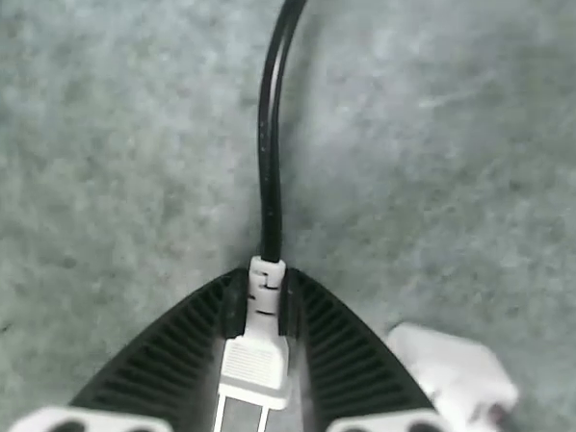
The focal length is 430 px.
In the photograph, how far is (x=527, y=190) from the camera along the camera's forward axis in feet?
0.332

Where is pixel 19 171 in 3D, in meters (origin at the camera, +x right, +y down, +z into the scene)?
(-0.064, -0.011, 0.104)

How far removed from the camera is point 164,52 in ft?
0.308

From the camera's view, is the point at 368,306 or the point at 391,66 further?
the point at 368,306

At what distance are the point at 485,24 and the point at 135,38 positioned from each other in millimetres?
73

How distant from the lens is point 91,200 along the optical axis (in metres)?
0.106

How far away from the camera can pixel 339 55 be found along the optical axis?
0.302 feet

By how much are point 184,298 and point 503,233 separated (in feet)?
0.259

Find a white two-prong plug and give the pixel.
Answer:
(252, 365)

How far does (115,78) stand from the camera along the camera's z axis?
0.315 ft

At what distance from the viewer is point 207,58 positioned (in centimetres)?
9.4

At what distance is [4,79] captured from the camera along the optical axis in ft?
0.318

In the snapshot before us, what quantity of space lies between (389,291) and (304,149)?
43mm

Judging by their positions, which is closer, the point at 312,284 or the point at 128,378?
the point at 128,378

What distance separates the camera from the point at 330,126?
97mm

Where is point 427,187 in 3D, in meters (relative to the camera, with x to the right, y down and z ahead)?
(0.033, -0.007, 0.101)

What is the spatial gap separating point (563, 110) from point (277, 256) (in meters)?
0.071
